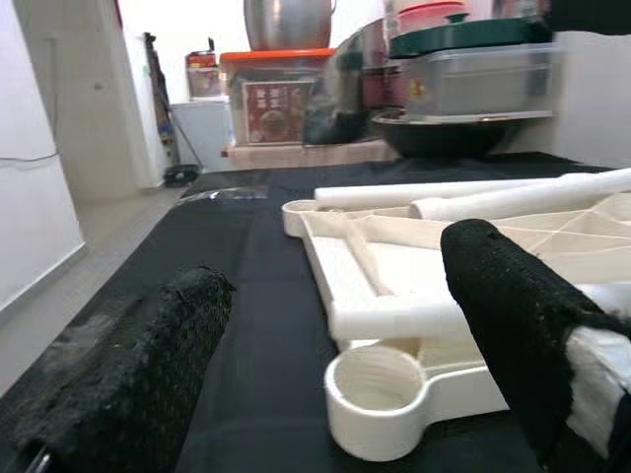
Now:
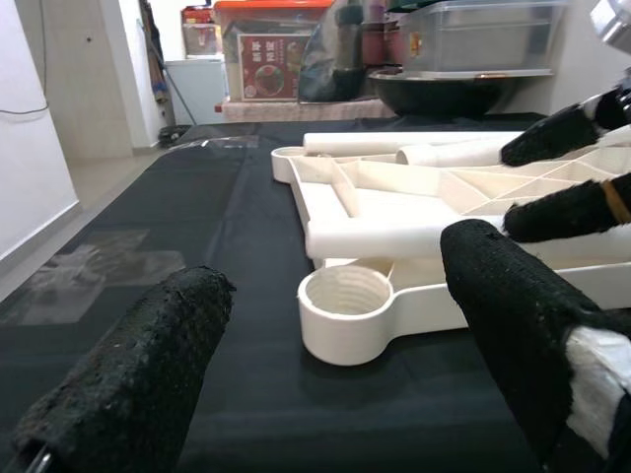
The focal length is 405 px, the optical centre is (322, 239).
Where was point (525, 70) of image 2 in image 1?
[526, 112]
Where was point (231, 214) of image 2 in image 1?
[244, 275]
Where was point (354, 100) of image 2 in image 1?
[357, 141]
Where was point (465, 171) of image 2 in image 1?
hidden
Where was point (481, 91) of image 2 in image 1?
[484, 132]
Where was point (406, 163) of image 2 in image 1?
[421, 217]
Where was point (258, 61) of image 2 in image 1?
[263, 107]
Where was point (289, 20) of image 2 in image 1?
[292, 68]
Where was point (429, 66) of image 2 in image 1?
[432, 110]
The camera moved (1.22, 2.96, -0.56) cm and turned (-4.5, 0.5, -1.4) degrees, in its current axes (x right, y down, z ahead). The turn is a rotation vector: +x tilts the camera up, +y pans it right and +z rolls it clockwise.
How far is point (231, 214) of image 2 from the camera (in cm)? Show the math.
Same point in image 1: (244, 275)
Lens distortion: small
With the camera's turn undone = (244, 275) rotated by (4.5, -0.5, 1.4) degrees = (240, 241)
Disparity in y = 241 - 214 = 27 px
Pixels from centre = 241 - 239 = 2 px
Depth = (focal length · move down - pixels from centre · move ahead) / disparity = (405 · 2.96 - 2 · (-0.56)) / 27 = (1198.8 - (-1.12)) / 27 = 1199.92 / 27 = 44.4 cm
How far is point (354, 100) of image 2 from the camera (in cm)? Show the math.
Same point in image 1: (357, 141)
Lens distortion: small
With the camera's turn undone = (357, 141) rotated by (4.5, -0.5, 1.4) degrees = (357, 108)
Disparity in y = 108 - 100 = 8 px, too small to triangulate
Depth by eye ≈ 128.7 cm
